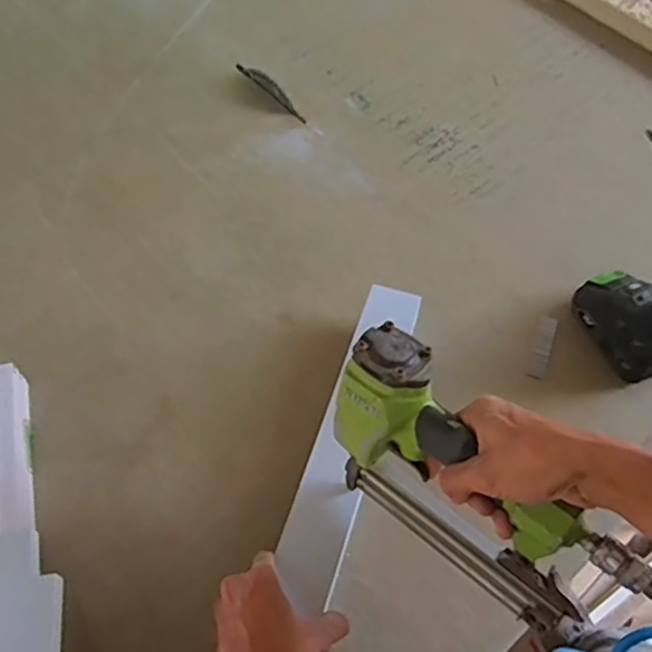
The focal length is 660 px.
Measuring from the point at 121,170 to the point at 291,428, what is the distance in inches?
16.28

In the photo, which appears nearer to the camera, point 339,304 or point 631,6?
point 339,304

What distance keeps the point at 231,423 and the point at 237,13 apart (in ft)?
2.118

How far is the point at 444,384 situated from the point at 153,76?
1.973ft

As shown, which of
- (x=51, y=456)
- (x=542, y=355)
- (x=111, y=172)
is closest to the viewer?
(x=51, y=456)

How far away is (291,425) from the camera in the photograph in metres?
0.690

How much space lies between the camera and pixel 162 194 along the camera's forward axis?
0.830m

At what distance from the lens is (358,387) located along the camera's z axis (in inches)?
19.47

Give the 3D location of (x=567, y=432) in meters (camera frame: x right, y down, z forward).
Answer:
(0.155, 0.069, 0.427)

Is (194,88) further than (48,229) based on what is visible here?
Yes

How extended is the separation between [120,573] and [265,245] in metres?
0.388

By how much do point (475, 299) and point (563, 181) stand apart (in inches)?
8.68

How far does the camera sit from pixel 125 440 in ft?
2.196

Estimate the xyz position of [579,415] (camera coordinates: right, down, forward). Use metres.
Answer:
(0.264, 0.093, 0.689)

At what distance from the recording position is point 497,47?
38.43 inches

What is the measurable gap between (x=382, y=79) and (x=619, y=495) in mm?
696

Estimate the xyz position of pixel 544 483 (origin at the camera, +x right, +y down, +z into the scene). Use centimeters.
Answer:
(14.0, 10.1, 42.4)

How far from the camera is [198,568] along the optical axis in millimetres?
622

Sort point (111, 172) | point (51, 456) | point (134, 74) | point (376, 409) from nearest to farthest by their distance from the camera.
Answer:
point (376, 409) < point (51, 456) < point (111, 172) < point (134, 74)

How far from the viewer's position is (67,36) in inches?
37.95

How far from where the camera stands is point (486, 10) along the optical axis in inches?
40.22

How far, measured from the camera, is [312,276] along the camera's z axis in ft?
2.504

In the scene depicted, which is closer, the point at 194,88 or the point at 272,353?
the point at 272,353
